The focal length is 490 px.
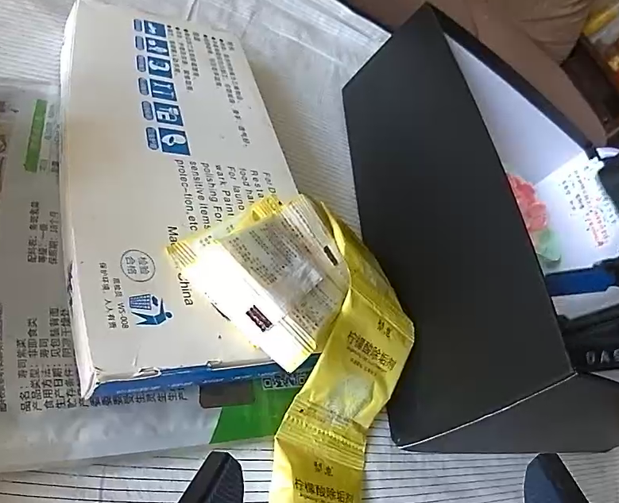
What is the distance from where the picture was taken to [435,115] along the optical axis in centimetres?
30.8

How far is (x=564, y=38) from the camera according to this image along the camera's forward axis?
57.02 inches

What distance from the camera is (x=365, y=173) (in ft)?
1.182

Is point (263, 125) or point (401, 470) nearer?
point (401, 470)

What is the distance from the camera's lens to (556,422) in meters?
0.237

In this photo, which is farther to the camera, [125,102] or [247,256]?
[125,102]

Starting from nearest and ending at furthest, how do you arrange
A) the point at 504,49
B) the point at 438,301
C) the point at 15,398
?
1. the point at 15,398
2. the point at 438,301
3. the point at 504,49

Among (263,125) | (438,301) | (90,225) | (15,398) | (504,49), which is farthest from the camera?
(504,49)

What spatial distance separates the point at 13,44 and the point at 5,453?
0.804 ft

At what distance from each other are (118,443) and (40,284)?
0.073m

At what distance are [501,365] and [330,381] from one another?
0.263 feet

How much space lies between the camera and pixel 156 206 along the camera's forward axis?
213mm

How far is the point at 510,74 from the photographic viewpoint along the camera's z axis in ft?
1.409

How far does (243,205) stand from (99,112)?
90 mm

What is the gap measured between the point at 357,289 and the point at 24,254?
0.155 metres

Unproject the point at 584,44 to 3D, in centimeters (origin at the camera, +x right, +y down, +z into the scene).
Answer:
(95.1, -80.1, 149.3)

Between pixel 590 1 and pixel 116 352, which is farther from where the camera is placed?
pixel 590 1

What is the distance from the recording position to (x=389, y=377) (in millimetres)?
244

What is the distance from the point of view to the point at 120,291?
0.589 feet

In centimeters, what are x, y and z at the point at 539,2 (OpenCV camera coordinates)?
(70.8, -85.6, 135.8)

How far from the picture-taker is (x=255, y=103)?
309 millimetres

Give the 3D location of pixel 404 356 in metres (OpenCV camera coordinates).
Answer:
(0.049, 0.054, 0.250)

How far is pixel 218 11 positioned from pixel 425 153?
0.777 feet
